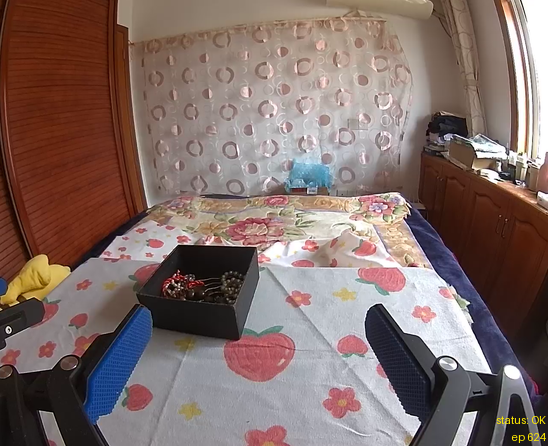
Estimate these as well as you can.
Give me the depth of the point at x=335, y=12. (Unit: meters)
Approx. 1.61 m
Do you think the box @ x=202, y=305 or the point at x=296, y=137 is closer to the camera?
The box @ x=202, y=305
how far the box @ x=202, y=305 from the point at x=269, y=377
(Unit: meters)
Approx. 0.11 m
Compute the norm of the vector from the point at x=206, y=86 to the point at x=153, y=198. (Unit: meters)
Approx. 1.17 m
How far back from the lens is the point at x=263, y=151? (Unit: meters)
Approx. 2.13 m
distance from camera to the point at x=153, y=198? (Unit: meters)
Approx. 2.36 m
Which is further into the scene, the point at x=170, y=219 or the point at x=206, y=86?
The point at x=206, y=86
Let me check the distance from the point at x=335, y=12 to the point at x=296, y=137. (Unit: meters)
Approx. 1.17 m
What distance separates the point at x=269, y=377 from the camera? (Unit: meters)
Approx. 0.24 m
